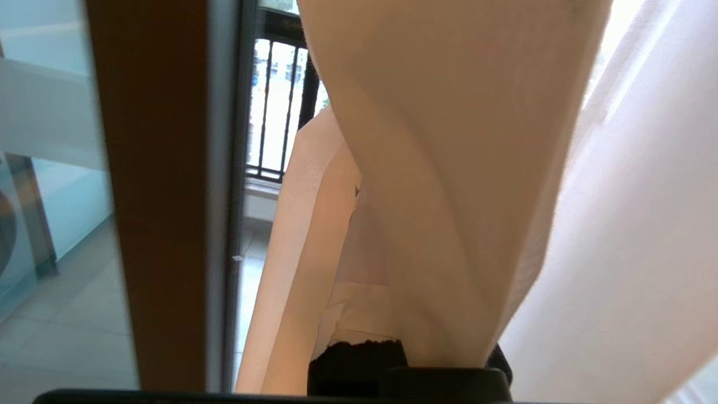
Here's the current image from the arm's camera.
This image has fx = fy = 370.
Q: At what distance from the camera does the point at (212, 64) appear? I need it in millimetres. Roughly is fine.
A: About 278 mm.
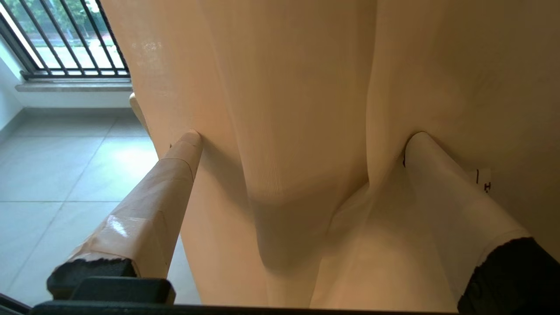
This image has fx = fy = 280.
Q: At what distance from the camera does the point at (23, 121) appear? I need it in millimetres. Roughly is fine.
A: About 2248 mm.
